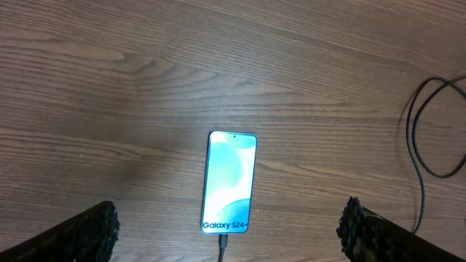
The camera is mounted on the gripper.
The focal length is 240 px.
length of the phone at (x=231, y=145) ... 6 in
